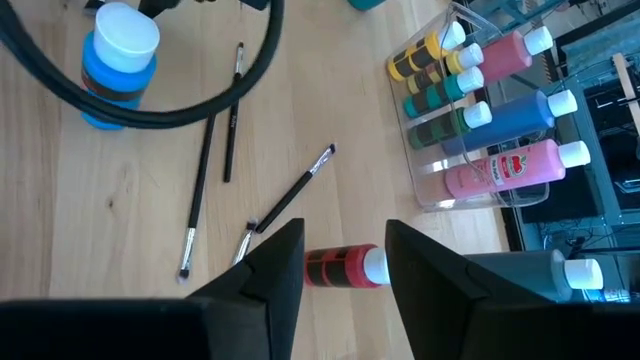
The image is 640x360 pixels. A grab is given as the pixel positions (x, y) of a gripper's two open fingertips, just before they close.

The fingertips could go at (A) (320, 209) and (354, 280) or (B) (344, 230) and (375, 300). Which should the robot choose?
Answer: B

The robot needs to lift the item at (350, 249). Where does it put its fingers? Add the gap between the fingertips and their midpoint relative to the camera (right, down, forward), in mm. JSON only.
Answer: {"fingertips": [[341, 294], [367, 236]], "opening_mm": 54, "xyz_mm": [28, 67, 254]}

